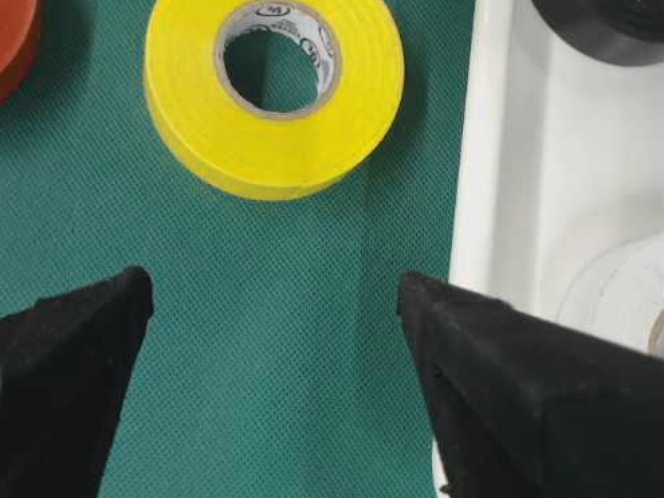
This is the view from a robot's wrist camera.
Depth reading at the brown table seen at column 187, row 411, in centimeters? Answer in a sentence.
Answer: This photo doesn't show any brown table.
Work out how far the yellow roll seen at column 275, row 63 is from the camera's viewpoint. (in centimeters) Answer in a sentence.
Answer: Its depth is about 26.7 cm.
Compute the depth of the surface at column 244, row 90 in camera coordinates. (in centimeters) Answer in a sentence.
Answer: Its depth is about 26.2 cm.
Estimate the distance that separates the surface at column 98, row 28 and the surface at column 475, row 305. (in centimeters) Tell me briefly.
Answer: About 17.3 cm apart.
